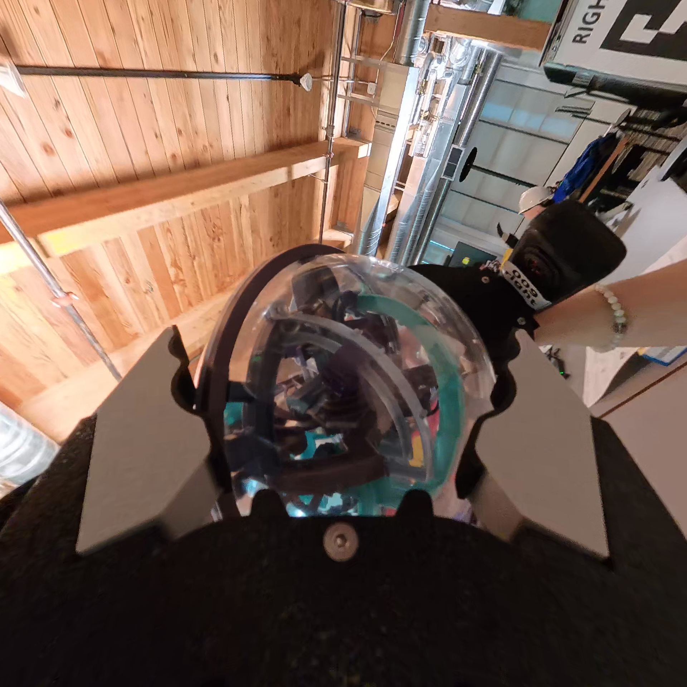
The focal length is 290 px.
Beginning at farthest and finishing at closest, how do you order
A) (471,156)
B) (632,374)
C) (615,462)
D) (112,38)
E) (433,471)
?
(471,156), (112,38), (632,374), (433,471), (615,462)

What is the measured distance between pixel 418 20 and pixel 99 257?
3.438 m

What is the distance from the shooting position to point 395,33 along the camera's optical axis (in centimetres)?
308.1

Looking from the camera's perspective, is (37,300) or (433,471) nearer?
(433,471)

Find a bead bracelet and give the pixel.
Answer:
(619, 313)

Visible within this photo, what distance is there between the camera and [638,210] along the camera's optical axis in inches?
44.13

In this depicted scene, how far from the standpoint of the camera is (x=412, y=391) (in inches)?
4.72

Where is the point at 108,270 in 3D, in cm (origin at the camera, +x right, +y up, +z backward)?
(-176.5, 54.7, -216.5)

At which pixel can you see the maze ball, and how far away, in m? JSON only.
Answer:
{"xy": [334, 390], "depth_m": 0.118}

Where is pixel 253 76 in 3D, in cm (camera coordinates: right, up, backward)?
(-73.1, 217.4, -234.9)

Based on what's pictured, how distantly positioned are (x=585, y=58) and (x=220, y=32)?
2668 mm

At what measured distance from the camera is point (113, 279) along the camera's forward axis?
2228 millimetres

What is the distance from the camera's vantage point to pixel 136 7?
163.1 cm

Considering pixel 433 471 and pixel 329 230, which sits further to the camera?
pixel 329 230

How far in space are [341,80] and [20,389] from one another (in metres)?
4.186

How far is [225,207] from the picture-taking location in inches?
109.32

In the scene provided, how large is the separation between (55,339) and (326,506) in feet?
9.428

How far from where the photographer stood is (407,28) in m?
2.686

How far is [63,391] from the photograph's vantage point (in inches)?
87.30
